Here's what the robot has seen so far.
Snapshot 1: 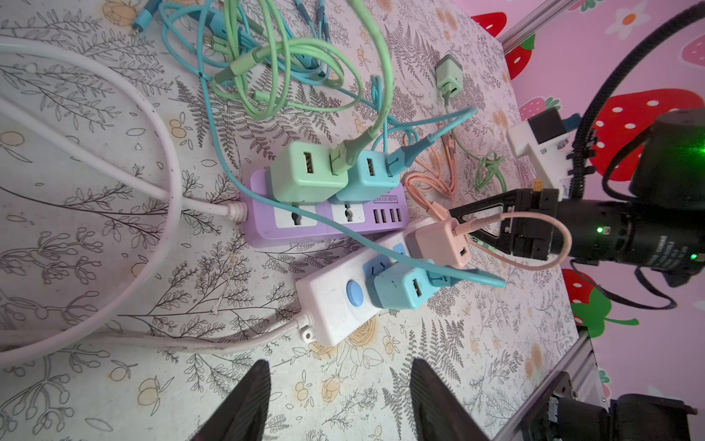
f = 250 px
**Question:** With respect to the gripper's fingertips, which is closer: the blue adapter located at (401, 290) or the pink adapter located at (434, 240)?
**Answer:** the blue adapter

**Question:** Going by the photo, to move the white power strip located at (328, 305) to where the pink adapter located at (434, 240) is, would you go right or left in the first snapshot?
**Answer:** right

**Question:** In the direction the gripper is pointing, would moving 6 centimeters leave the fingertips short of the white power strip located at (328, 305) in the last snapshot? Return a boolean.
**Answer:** true

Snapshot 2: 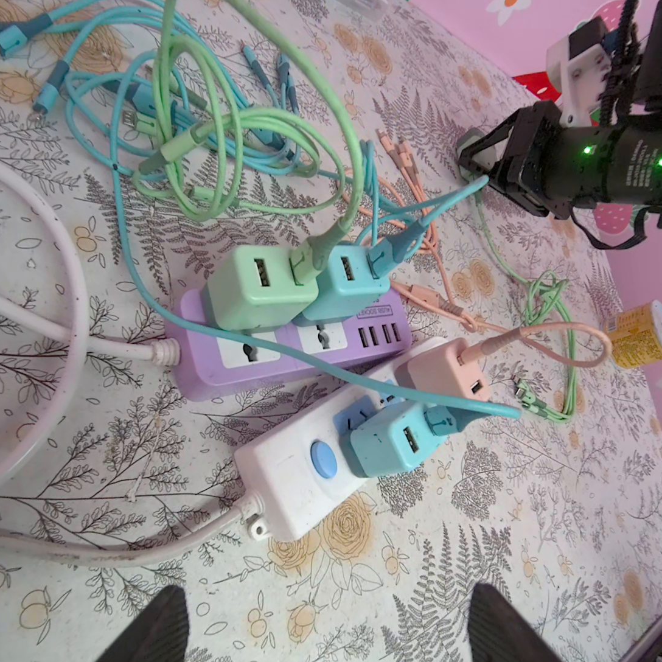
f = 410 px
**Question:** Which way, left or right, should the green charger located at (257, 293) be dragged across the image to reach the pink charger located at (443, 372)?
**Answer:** right

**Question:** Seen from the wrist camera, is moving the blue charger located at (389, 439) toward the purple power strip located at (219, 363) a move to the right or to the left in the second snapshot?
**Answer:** left

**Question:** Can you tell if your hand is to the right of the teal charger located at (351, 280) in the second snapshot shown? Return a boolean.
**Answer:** false

